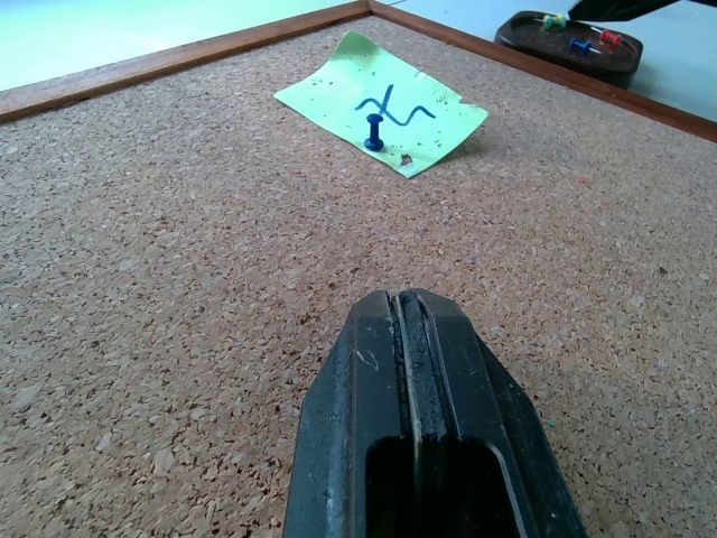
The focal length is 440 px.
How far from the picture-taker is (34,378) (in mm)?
95

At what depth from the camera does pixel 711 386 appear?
0.366 ft

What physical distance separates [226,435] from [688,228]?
6.66 inches

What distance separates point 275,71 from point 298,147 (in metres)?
0.07

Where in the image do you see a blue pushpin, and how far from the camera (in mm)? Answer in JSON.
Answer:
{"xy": [373, 136], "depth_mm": 171}

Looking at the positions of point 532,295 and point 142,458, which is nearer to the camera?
point 142,458

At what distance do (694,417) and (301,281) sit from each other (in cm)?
10.3

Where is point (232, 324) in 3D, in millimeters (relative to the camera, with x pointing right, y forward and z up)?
(-31, 110, -13)

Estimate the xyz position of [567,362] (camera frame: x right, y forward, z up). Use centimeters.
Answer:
(5.4, 11.3, -2.3)

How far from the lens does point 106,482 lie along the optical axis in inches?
3.24

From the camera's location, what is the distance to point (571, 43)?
263 millimetres

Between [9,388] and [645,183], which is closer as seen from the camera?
[9,388]

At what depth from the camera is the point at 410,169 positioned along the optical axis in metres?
0.17

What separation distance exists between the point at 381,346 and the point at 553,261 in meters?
0.09

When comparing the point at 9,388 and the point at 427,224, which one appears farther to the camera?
the point at 427,224

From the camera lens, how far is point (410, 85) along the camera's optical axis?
194mm

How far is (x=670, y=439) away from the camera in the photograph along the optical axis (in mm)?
100

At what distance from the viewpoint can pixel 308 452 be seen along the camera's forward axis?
63mm
